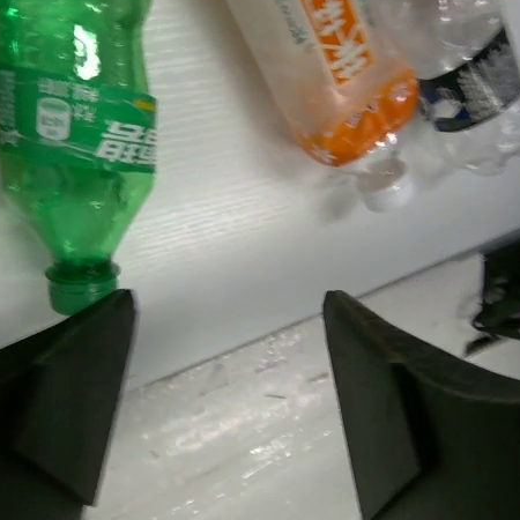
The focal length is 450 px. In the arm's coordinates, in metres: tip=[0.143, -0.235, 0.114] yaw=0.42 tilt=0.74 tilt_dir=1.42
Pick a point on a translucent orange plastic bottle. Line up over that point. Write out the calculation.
Translucent orange plastic bottle: pixel (344, 89)
Spot straight below the gripper: (144, 227)
Gap right in the picture ≈ 0.086 m
Gap up in the picture ≈ 0.069 m
Picture right, in the arm's axes = (cos(yaw), sin(yaw)) = (cos(0.42), sin(0.42)) = (0.913, 0.408)
Picture up, in the arm's axes = (-sin(yaw), cos(yaw)) = (-0.408, 0.913)
Move = gap right × picture right + gap up × picture up = 0.086 × (0.913, 0.408) + 0.069 × (-0.408, 0.913) = (0.050, 0.098) m
Target = tip + move = (0.143, -0.235) + (0.050, 0.098) = (0.193, -0.137) m
Distance to move = √(0.050² + 0.098²) = 0.110 m
Lined up already (within 0.02 m)? 0.110 ≥ 0.02, so no
